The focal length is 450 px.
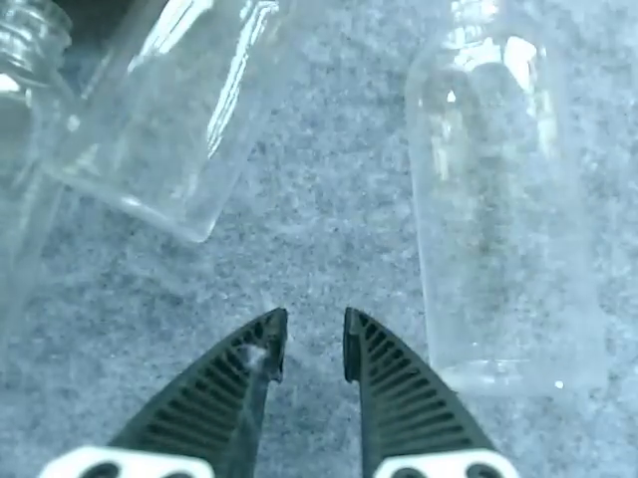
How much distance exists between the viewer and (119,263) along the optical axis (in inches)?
5.16

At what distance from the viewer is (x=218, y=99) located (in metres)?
0.139

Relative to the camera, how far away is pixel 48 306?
0.128m

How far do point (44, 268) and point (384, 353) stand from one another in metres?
0.100

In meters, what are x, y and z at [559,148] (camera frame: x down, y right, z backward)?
(-0.029, 0.074, -0.145)

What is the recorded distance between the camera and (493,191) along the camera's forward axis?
14.2 centimetres

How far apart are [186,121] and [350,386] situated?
94 millimetres

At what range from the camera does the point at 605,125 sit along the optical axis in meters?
0.147

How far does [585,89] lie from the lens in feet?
0.487

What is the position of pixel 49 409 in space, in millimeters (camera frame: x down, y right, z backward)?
(47, -78, -125)

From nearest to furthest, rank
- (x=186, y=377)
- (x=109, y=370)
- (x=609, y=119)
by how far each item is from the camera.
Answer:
(x=186, y=377)
(x=109, y=370)
(x=609, y=119)

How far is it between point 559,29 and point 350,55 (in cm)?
7.1

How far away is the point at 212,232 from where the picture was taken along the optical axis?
0.440 ft

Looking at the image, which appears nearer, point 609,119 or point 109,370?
point 109,370

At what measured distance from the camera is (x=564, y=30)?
0.494ft

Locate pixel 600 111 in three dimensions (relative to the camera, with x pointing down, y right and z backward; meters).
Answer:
(-0.042, 0.089, -0.148)

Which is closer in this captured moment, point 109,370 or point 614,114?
point 109,370

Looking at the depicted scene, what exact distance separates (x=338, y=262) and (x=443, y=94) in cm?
6.4

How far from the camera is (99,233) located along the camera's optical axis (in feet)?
0.432

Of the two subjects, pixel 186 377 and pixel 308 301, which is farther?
pixel 308 301

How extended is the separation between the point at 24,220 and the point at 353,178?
9.7cm

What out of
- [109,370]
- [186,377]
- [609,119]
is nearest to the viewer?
[186,377]

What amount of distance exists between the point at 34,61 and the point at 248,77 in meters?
0.059
